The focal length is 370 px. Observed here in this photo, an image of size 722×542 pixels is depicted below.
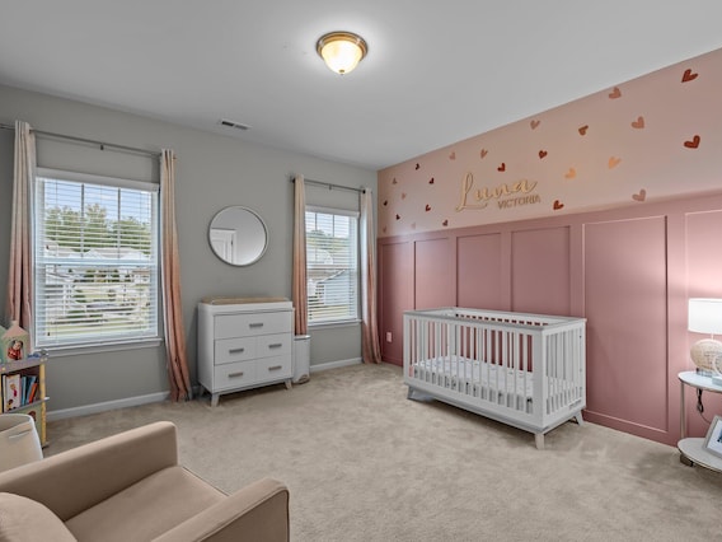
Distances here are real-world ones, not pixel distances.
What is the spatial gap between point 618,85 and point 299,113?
2468 mm

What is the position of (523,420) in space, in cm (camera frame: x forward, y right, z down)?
(251, 110, 102)

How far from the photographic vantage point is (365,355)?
187 inches

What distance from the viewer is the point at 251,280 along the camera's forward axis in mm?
3922

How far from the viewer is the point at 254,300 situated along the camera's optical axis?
11.7 feet

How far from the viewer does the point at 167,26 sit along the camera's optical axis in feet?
6.86

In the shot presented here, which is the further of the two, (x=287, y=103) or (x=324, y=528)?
(x=287, y=103)

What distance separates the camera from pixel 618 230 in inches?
107

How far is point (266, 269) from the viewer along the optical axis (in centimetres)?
402

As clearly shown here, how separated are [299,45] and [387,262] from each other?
2.98m

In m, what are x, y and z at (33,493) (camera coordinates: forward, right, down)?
(1.14, -1.00, 0.68)

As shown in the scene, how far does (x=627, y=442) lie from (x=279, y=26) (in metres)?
3.43

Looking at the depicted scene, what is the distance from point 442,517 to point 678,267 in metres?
2.19

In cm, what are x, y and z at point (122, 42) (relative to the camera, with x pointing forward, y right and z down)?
(225, -144, -137)

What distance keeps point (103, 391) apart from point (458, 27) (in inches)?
147

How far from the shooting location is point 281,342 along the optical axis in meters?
3.63

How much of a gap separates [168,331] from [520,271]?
3.20 meters

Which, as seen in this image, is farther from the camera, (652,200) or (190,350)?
(190,350)

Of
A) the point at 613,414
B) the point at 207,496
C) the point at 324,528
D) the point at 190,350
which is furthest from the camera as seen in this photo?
the point at 190,350

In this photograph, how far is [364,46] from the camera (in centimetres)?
222

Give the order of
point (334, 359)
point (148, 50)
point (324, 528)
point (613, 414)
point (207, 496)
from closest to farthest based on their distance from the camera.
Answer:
point (207, 496) → point (324, 528) → point (148, 50) → point (613, 414) → point (334, 359)

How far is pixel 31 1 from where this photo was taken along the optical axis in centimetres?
191

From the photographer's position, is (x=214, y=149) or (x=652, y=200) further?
(x=214, y=149)
